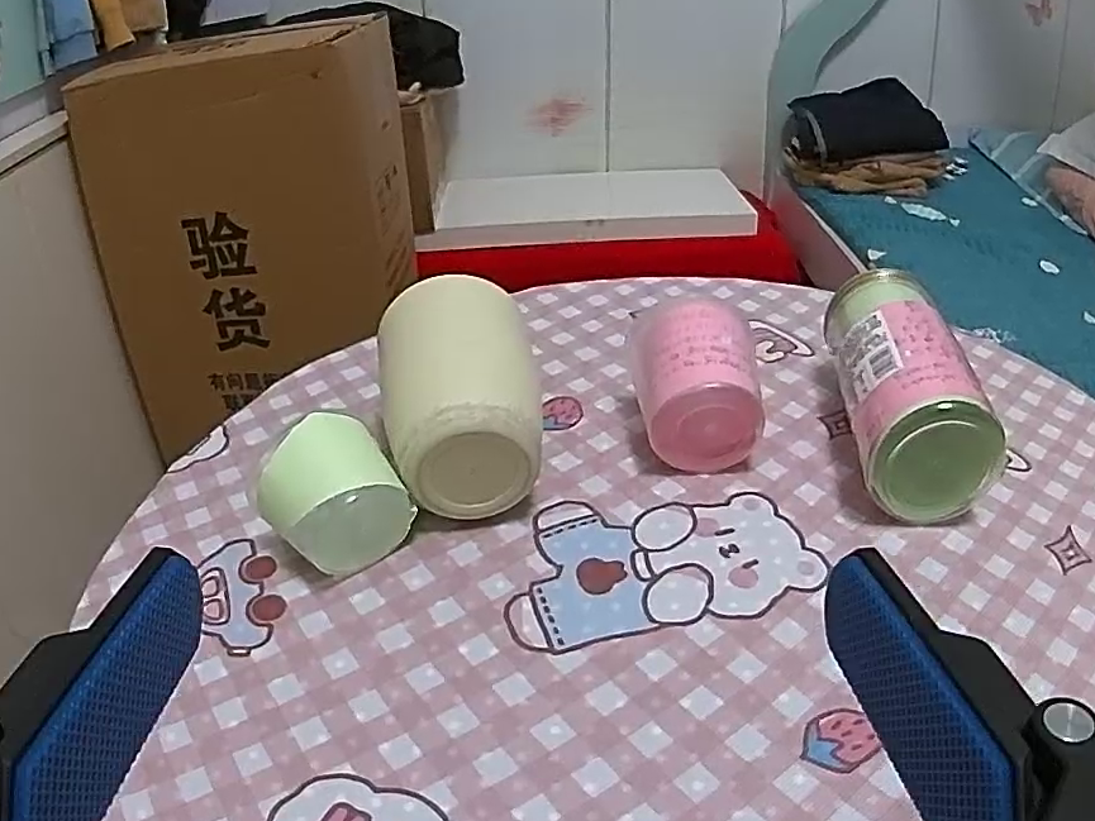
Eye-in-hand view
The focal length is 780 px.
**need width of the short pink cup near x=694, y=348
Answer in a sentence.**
The short pink cup near x=694, y=348 has a width of 0.057 m.

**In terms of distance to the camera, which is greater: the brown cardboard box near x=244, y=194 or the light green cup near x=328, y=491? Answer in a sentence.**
Looking at the brown cardboard box near x=244, y=194 and the light green cup near x=328, y=491, the one further back is the brown cardboard box.

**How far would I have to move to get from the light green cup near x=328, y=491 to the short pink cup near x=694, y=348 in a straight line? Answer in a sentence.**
The light green cup near x=328, y=491 and the short pink cup near x=694, y=348 are 0.179 m apart.

